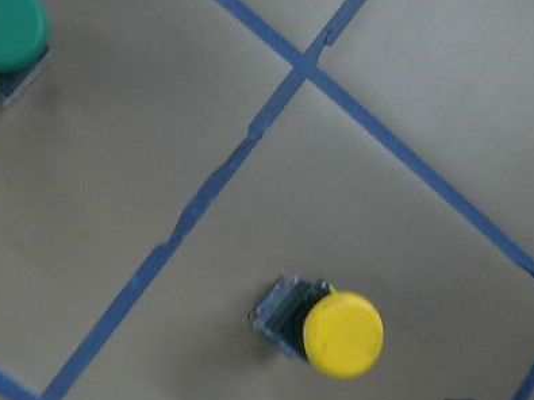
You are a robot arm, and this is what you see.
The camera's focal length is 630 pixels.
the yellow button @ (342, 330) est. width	3.7 cm
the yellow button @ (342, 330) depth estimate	27.6 cm
